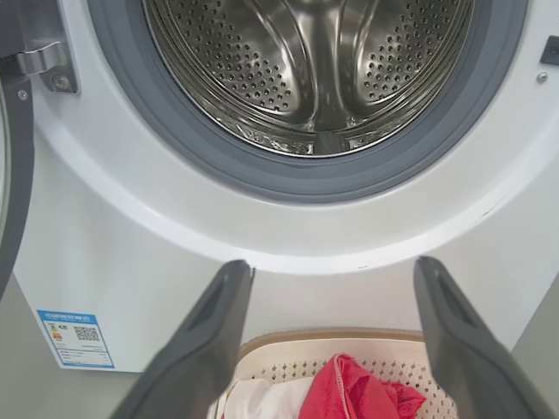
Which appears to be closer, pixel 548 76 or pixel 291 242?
pixel 548 76

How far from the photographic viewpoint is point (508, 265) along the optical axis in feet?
1.38

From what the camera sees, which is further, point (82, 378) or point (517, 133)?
point (82, 378)

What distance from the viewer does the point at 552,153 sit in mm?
363

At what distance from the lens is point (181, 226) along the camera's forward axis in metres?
0.46

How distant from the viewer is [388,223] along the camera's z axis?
45.0cm

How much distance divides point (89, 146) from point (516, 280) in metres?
0.46

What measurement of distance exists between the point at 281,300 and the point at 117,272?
191 mm

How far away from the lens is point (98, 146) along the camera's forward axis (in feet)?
1.37

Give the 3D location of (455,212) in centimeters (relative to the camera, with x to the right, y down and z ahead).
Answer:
(18.8, 0.3, 42.6)

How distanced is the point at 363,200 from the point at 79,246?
29.7 centimetres

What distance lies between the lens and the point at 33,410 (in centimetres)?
53.9

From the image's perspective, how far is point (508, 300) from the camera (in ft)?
1.45

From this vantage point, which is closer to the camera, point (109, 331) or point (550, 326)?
point (109, 331)

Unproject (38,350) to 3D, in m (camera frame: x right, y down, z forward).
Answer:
(-0.333, 0.196, 0.607)

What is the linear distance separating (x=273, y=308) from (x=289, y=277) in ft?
0.21

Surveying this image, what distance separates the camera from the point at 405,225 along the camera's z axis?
1.471 feet
